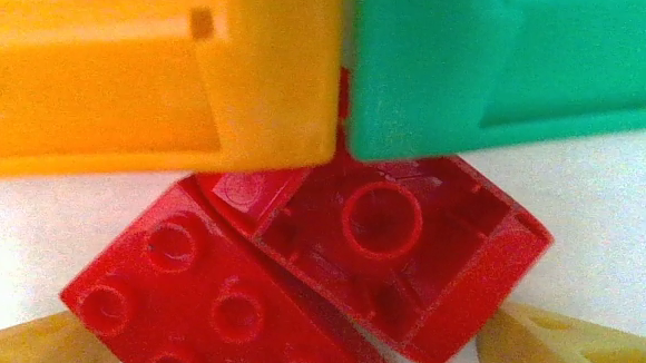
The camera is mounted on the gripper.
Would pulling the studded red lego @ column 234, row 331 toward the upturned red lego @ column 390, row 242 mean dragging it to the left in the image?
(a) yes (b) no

(b) no

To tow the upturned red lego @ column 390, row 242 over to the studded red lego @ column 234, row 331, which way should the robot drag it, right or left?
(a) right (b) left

(b) left

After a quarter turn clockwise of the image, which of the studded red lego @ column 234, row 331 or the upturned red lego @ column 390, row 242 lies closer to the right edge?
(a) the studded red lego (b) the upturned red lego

(b) the upturned red lego

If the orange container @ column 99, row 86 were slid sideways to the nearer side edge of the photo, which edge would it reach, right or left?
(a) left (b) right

(a) left

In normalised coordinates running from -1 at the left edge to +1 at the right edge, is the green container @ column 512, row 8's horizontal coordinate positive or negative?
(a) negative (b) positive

(b) positive

